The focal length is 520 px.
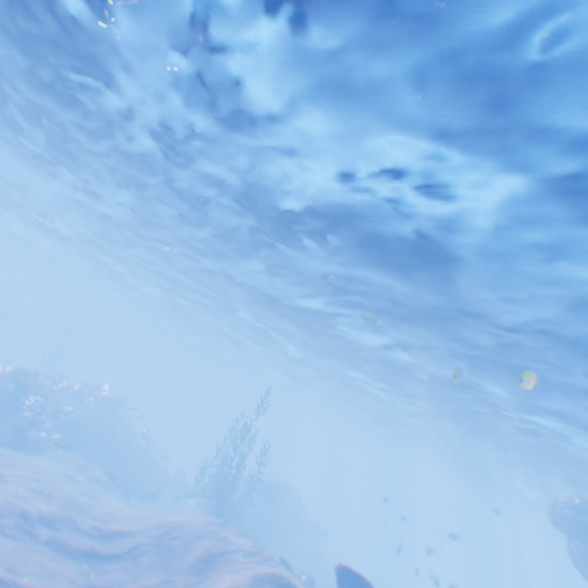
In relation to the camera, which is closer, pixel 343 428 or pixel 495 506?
pixel 495 506

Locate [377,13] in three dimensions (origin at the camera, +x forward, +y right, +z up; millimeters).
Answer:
(8685, 1432, 4891)

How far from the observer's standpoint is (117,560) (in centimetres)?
1625

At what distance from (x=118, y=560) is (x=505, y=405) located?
62.3 feet

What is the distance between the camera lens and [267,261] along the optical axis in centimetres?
2333

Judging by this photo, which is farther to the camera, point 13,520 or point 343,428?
point 343,428

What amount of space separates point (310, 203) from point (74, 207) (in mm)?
19400

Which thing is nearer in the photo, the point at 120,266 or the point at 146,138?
the point at 146,138

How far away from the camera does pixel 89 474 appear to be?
2548cm

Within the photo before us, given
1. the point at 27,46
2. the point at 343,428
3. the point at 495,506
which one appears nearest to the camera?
the point at 27,46

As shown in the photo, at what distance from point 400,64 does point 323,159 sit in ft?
14.4

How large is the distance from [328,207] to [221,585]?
34.1 feet

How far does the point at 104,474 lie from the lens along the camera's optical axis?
2721cm

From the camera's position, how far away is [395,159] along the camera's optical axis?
1244 cm

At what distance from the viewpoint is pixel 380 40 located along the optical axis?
362 inches

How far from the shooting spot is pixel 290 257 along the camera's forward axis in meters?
21.7

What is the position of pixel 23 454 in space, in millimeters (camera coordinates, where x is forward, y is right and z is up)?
(22662, -11729, -6755)

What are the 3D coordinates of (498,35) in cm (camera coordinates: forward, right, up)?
(822, 323, 417)

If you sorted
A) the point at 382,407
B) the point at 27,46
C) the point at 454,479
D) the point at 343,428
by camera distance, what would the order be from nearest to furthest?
the point at 27,46
the point at 382,407
the point at 454,479
the point at 343,428

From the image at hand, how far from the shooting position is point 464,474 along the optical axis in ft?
181

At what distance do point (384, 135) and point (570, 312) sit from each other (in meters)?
8.05

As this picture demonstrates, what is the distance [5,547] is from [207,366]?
65649 millimetres

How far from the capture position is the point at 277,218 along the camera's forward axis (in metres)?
18.6
